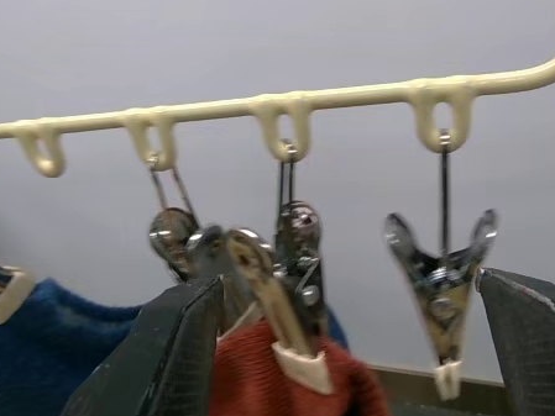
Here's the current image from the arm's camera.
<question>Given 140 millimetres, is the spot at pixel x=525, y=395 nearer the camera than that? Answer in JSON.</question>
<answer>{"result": true}</answer>
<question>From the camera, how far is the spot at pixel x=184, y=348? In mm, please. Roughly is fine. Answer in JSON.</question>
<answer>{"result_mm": 78}</answer>
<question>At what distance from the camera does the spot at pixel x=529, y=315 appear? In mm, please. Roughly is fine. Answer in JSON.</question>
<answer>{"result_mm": 82}</answer>
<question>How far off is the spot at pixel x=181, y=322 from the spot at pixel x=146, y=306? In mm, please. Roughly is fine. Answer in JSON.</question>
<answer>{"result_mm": 13}</answer>
